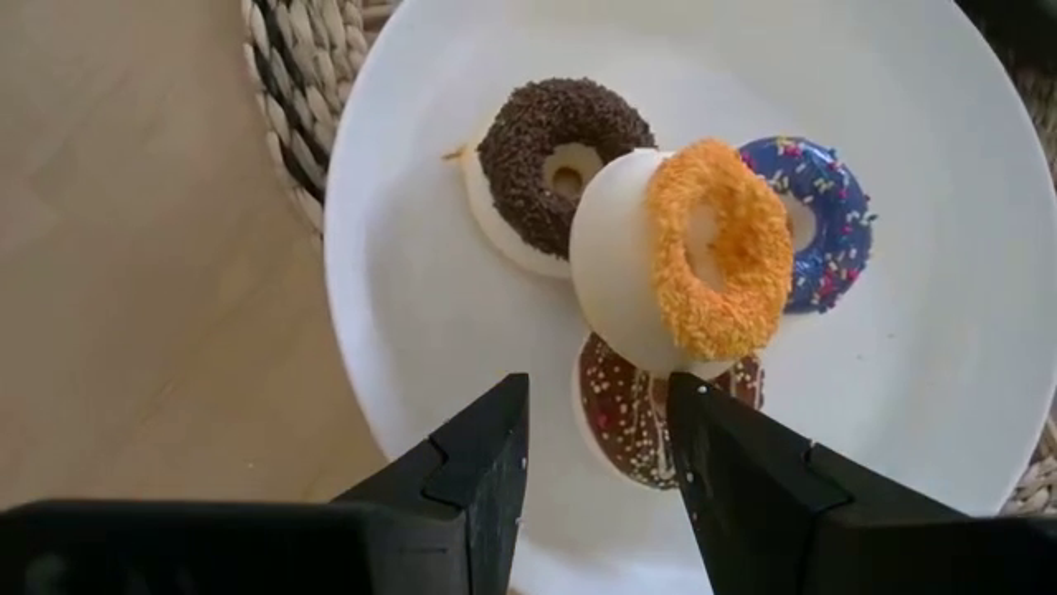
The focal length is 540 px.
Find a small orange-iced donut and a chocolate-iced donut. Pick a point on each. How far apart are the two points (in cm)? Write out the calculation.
Small orange-iced donut: at (720, 311), depth ≈ 10.2 cm
Chocolate-iced donut: at (567, 126), depth ≈ 12.9 cm
Gap across the image ≈ 5.2 cm
Depth gap = 12.9 - 10.2 = 2.7 cm
Total distance = √(gap across the image² + depth gap²) = √(5.2² + 2.7²) = 5.9 cm
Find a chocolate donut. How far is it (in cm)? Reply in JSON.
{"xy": [621, 395], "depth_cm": 12.8}
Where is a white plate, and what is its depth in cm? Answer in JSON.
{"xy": [912, 374], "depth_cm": 16.0}
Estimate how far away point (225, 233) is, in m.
0.141
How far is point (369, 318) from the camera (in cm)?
12.1
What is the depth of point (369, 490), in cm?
6.0
